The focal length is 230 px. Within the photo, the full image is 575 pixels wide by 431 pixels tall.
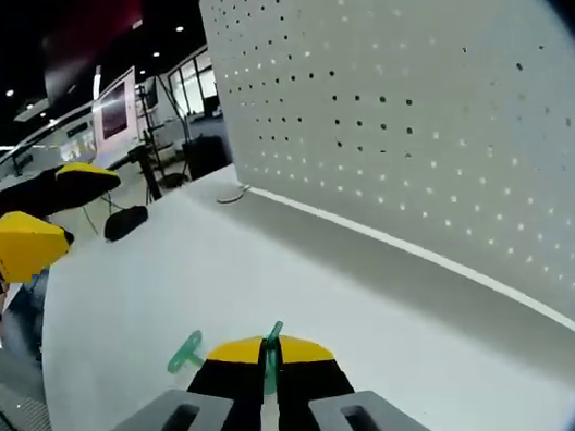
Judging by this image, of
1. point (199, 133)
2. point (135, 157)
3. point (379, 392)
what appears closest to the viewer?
point (379, 392)

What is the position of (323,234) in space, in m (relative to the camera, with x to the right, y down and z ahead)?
(0.044, 0.023, 0.277)

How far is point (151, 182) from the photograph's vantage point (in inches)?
28.30

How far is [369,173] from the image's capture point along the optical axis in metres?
0.229

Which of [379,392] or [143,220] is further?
[143,220]

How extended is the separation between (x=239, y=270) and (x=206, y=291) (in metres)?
0.043

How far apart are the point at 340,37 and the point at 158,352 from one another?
33.7cm

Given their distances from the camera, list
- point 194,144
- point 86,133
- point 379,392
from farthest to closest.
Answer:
point 86,133
point 194,144
point 379,392

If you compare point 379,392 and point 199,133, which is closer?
point 379,392

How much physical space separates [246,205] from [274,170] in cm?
7.5

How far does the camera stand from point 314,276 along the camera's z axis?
0.220 meters

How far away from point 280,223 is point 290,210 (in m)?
0.035

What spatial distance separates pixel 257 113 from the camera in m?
0.300

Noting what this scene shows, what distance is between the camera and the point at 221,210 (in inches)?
14.32

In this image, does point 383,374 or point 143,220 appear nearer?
point 383,374

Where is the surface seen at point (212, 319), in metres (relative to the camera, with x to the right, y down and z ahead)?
(-0.067, 0.095, 0.187)

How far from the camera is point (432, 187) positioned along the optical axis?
7.23 inches

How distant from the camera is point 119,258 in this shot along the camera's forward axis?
0.282 metres

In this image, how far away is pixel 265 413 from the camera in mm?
113

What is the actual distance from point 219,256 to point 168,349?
0.129 metres

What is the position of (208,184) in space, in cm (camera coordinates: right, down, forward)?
(-16.9, -6.8, 47.4)

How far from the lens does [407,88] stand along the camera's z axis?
0.513 ft

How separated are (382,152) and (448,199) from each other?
0.078 m
